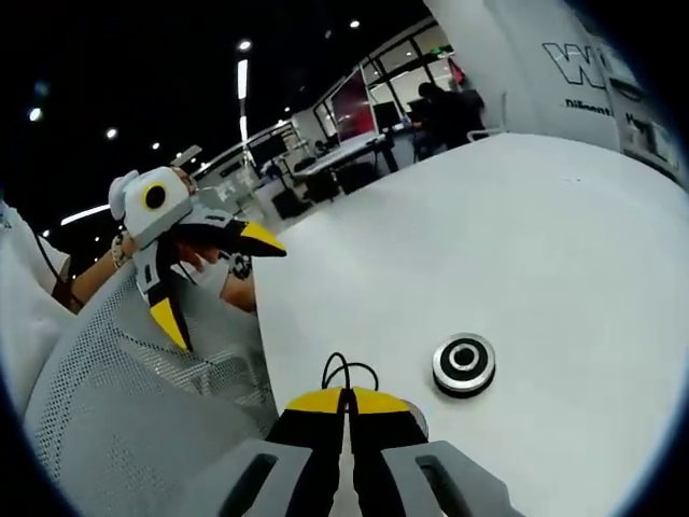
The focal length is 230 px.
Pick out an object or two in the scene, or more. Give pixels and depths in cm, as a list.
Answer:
- metal wheel [464, 364]: 11.8 cm

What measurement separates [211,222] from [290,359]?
6.20 inches

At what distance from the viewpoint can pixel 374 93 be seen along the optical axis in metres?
2.895

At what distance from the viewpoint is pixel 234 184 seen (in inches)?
160.06

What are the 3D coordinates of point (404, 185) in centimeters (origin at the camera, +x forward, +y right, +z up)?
(48.1, 13.0, 20.1)

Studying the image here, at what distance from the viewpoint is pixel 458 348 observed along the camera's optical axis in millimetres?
128

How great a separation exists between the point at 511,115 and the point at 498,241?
2016mm

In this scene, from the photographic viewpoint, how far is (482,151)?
54.1cm

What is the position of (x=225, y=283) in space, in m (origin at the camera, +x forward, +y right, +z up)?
(0.538, -0.320, -0.027)

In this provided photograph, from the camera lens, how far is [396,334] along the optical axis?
0.598ft

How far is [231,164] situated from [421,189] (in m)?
4.848

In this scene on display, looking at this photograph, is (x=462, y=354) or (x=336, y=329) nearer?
(x=462, y=354)

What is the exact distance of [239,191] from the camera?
413.4 cm

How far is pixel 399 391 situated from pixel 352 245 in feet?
0.775

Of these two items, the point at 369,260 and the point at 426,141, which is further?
the point at 426,141

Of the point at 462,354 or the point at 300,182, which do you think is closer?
the point at 462,354

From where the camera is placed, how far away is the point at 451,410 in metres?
0.114

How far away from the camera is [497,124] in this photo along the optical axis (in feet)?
4.541
